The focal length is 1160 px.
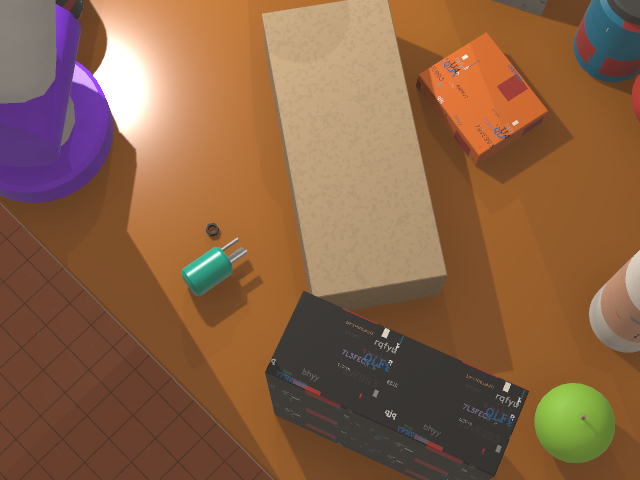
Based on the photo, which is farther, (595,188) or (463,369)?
(595,188)

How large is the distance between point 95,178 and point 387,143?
25.2 centimetres

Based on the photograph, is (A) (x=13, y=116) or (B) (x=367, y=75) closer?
(A) (x=13, y=116)

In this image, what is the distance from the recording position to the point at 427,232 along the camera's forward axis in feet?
2.950

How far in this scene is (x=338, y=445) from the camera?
919 mm

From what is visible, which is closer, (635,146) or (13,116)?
(13,116)

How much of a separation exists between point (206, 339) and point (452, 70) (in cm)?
30.6

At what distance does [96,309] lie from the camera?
1.649 m

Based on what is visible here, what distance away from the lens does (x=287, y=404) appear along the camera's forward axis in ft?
2.723

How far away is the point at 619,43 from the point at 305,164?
0.273 m

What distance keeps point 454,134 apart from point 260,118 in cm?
16.7

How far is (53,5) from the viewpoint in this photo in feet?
2.453

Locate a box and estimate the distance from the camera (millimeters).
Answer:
(390, 395), 727 millimeters

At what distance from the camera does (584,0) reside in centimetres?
103.0

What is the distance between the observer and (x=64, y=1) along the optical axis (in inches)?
38.35

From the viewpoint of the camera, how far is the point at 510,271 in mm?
960

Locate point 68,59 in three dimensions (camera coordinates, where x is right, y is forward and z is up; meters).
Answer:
(-0.191, 0.880, 0.137)

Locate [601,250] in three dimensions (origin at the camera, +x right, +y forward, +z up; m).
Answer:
(0.235, 0.966, -0.009)
